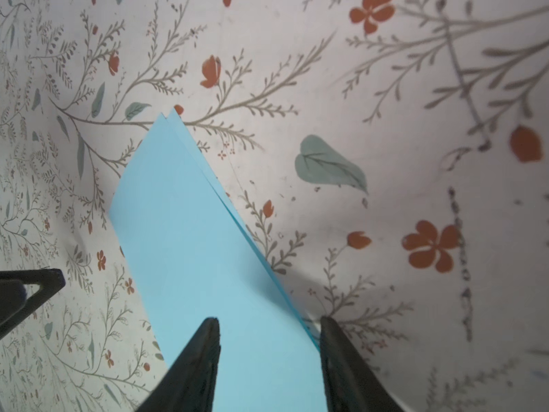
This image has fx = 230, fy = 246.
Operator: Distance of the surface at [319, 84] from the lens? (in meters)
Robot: 0.094 m
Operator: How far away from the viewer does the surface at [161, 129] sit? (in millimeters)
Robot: 147 mm
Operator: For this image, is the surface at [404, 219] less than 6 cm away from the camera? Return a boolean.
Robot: false
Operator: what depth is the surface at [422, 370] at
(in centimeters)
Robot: 8.3 cm
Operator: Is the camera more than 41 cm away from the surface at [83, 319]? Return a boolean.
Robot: false
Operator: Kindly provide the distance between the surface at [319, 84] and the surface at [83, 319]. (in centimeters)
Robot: 28.2 cm
